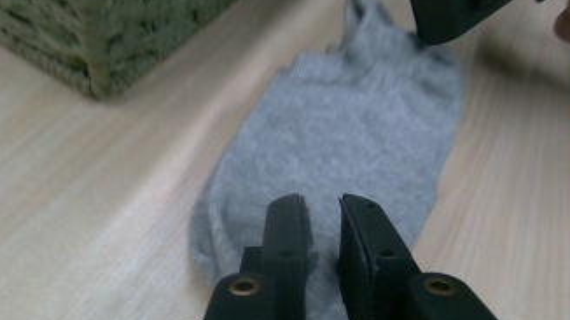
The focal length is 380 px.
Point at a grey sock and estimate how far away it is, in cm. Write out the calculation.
Position in the image: (348, 132)
Edges: (239, 133), (420, 227)
Apparent size = √((420 − 239)² + (227 − 133)²) = 204 px
True size ≈ 7.7 cm
Depth = focal length × true size / apparent size = 380 × 7.7 / 204 = 14.3 cm
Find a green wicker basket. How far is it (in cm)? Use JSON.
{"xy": [95, 37], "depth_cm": 11.5}
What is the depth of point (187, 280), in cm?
11.3
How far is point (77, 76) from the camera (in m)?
0.131
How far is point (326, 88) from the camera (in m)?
0.164
